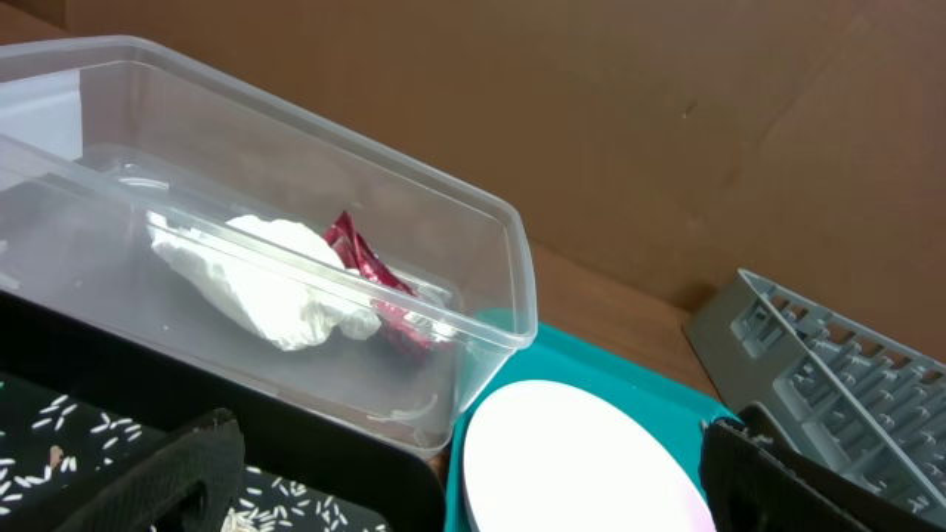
> In a straight line, how far is the red wrapper at (411, 340) from the fingertips? Tell me briefly.
158 mm in a straight line.
